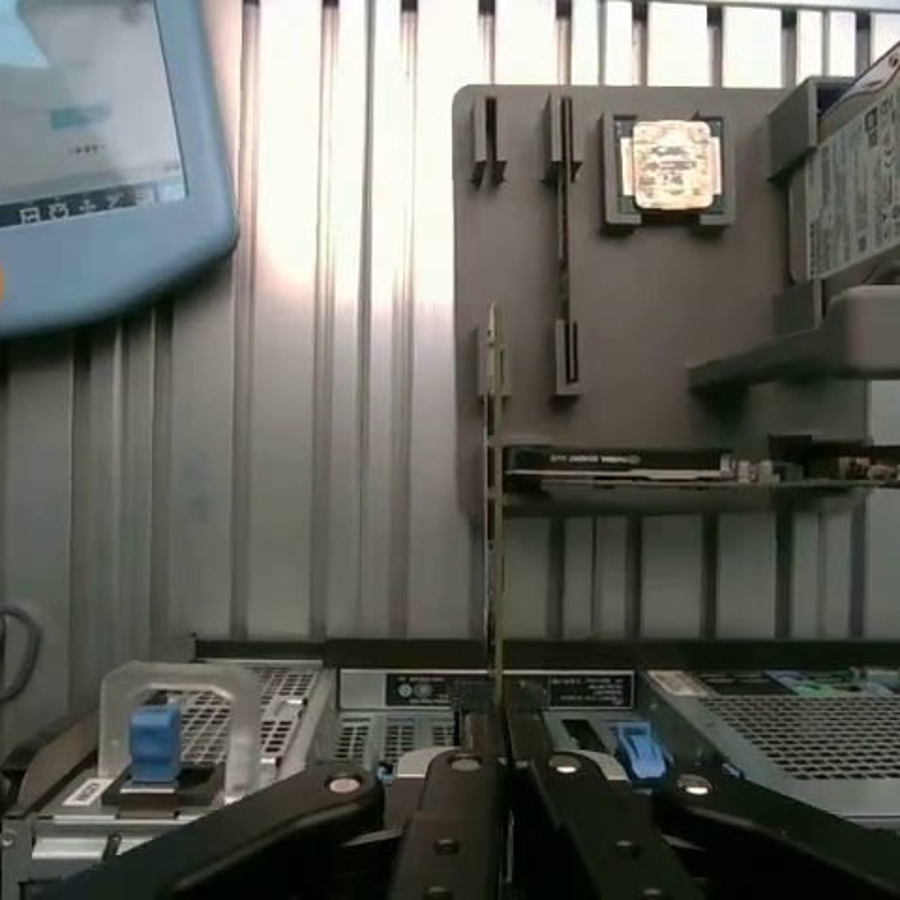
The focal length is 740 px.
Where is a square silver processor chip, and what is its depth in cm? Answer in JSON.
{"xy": [674, 154], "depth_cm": 35.7}
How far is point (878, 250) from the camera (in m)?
0.296
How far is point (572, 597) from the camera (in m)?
0.374
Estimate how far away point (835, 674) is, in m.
0.359
